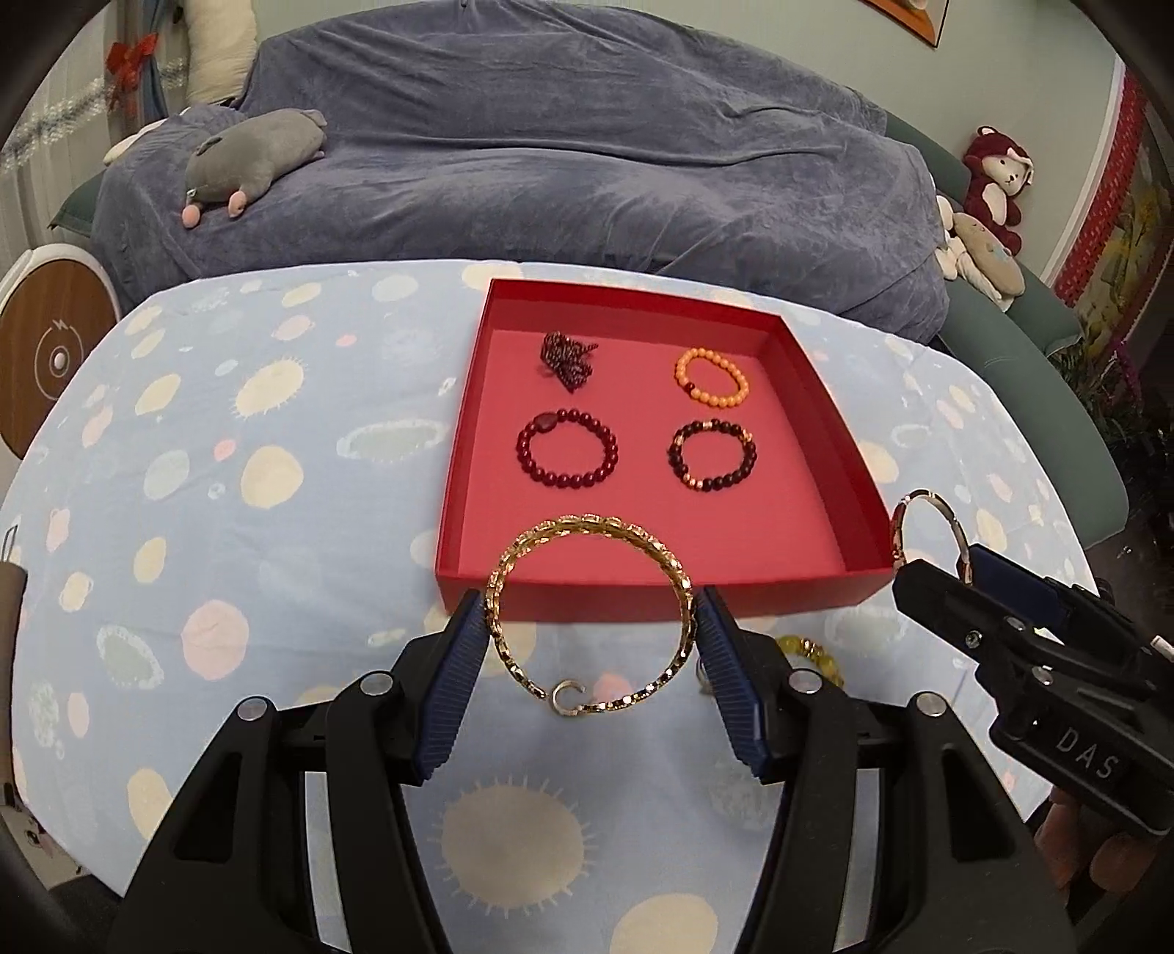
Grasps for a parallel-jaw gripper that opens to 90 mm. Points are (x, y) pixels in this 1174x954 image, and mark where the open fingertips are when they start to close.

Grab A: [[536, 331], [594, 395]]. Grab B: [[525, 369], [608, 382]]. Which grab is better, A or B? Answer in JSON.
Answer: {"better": "B", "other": "blocked"}

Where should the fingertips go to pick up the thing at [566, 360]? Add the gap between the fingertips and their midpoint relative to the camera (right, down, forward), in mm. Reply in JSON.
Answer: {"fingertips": [[517, 376], [621, 353]], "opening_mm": 88, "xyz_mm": [-12, -84, 328]}

